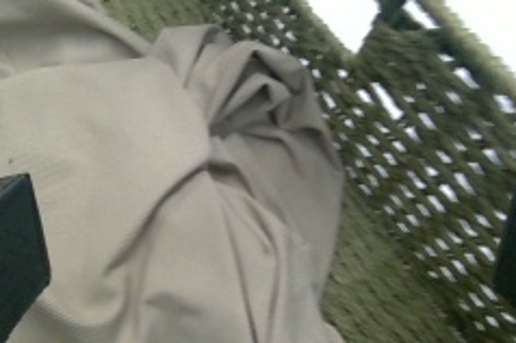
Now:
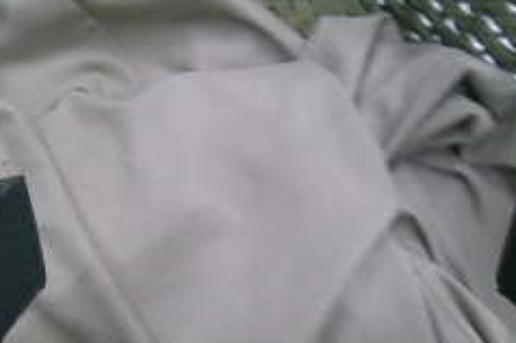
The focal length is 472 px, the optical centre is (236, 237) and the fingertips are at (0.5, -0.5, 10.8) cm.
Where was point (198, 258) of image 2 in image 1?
[52, 188]
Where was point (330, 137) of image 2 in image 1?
[159, 105]
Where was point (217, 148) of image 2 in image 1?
[71, 115]
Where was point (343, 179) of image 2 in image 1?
[166, 131]
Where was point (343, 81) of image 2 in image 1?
[175, 69]
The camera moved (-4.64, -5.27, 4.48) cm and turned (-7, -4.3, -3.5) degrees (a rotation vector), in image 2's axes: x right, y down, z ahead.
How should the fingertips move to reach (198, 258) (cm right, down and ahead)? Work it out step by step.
Match in image 1: (52, 188)
Lens distortion: small
Corrected for the turn = (52, 188) rotated by (7, 4.3, 3.5) degrees = (93, 121)
Parallax in y = 121 − 258 = -137 px
Pixels from centre = 121 − 237 = -116 px
Depth = (focal length × move down − pixels from centre × move ahead) / parallax = (472 × (-5.27) − (-116) × 4.48) / (-137) = (-2487.44 − (-519.68)) / (-137) = -1967.76 / (-137) = 14.4 cm
Right of the camera = (x − centre x) × depth / focal length = (198 − 236) × 14.4 / 472 = -1.2 cm
Down from the camera = (y − centre y) × depth / focal length = (258 − 237) × 14.4 / 472 = 0.6 cm
Offset = (right, down, depth) − fingertips = (-1.2, 0.6, 14.4) − (0.5, -0.5, 10.8) = (-1.7, 1.1, 3.6) cm
Would the fingertips close on that exact spot? no
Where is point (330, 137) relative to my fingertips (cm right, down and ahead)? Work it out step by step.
Match in image 1: (159, 105)
Lens distortion: small
Corrected for the turn = (159, 105) rotated by (7, 4.3, 3.5) degrees = (203, 38)
Parallax in x = 203 − 330 = -127 px
Pixels from centre = 203 − 236 = -33 px
Depth = (focal length × move right − pixels from centre × move ahead) / parallax = (472 × (-4.64) − (-33) × 4.48) / (-127) = (-2190.08 − (-147.84)) / (-127) = -2042.24 / (-127) = 16.1 cm
Right of the camera = (x − centre x) × depth / focal length = (330 − 236) × 16.1 / 472 = 3.2 cm
Down from the camera = (y − centre y) × depth / focal length = (137 − 237) × 16.1 / 472 = -3.4 cm
Offset = (right, down, depth) − fingertips = (3.2, -3.4, 16.1) − (0.5, -0.5, 10.8) = (2.7, -2.9, 5.3) cm
Would the fingertips close on that exact spot? no
